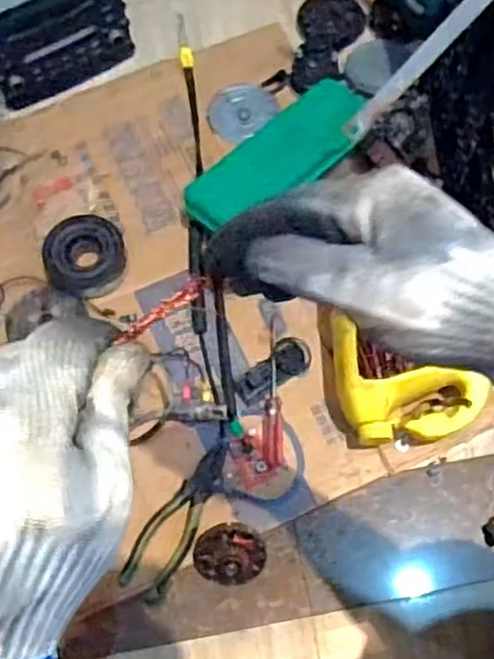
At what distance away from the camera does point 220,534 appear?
74.5 cm

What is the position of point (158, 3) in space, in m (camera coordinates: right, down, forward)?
(-0.131, -0.490, 1.185)

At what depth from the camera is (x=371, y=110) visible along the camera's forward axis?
33.27 inches

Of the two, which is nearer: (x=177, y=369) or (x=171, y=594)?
(x=171, y=594)

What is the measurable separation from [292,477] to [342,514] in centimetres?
7.6

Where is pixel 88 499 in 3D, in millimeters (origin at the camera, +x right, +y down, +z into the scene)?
(-59, 64, 251)

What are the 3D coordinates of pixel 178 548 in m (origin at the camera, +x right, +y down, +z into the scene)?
(-0.080, 0.259, 0.770)

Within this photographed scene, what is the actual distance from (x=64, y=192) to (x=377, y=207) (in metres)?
0.811

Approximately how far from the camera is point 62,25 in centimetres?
105.0

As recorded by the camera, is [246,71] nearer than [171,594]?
No

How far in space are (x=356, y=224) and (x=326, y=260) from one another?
0.067 ft

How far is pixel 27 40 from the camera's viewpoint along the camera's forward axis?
1037mm

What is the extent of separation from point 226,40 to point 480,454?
752 mm

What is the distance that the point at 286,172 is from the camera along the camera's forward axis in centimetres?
93.3

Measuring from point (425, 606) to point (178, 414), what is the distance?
0.376m

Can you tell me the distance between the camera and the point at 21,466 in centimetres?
23.9

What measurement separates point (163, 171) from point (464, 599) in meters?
0.709

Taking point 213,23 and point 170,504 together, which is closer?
point 170,504

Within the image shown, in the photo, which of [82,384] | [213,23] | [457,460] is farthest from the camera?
[213,23]

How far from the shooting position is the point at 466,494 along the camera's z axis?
0.799 meters

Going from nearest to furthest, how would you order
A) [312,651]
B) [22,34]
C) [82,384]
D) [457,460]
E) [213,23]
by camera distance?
[82,384] → [312,651] → [457,460] → [22,34] → [213,23]

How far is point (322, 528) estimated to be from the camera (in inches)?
31.10

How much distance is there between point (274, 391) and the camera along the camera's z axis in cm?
85.1
